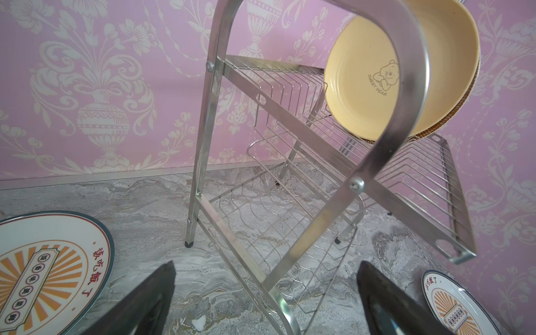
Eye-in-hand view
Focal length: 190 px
### So in this frame, is the cream plate @ column 56, row 247 off to the right or the left of the gripper?
left

### fingertips to the left of the dish rack @ column 280, row 225?
yes

### Thinking about the cream plate @ column 56, row 247, would the dish rack @ column 280, row 225 need to go farther away from the camera or closer to the camera to end up in the same spot?
closer

